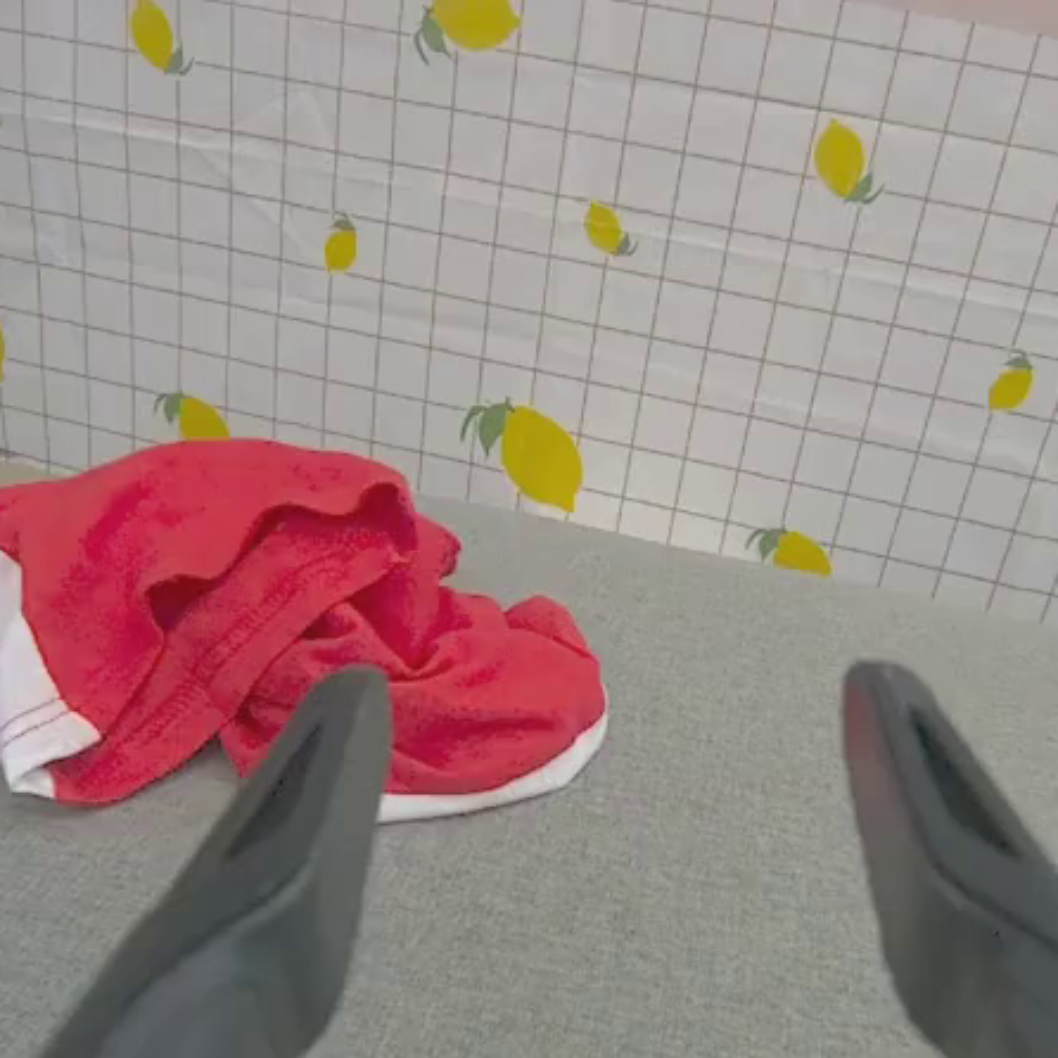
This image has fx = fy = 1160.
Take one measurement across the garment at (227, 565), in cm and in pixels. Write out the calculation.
Actual size ≈ 9.9 cm
Endpoints: (218, 749), (234, 443)
Apparent size = √((234 - 218)² + (749 - 443)²) = 306 px
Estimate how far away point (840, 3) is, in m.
0.864
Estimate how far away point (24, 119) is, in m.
1.037
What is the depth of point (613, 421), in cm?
104.6
